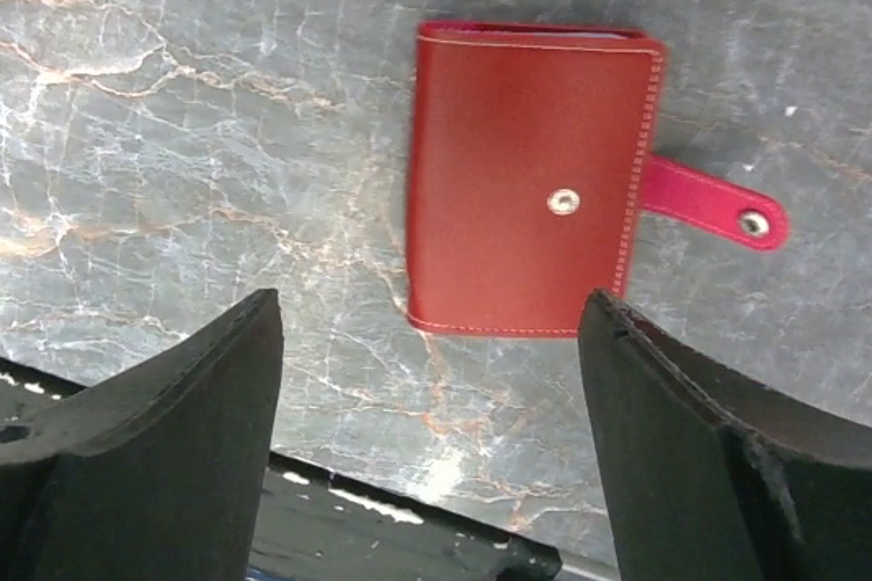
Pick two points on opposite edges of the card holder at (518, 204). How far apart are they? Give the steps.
Real size ~ 12.3 cm
Opposite edges: (407, 175), (751, 190)
Size in pixels = sqrt((751 - 407)**2 + (190 - 175)**2) = 344 px
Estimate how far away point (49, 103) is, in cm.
22.1
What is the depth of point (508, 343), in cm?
27.9
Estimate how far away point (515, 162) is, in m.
0.222
